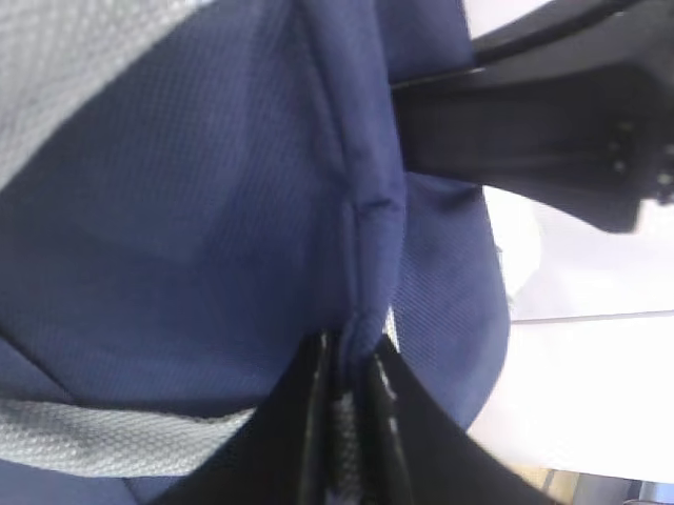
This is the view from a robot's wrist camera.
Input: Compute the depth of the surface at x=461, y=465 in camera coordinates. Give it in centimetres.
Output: Approximately 6.9 centimetres.
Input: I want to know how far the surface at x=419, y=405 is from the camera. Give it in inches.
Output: About 3.4 inches.
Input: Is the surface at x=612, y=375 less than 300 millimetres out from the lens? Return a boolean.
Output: false
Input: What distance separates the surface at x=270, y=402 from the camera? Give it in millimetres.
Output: I'd say 86 millimetres.
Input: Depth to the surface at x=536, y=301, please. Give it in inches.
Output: Roughly 28.9 inches from the viewpoint.
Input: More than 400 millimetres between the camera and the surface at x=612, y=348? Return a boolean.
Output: true
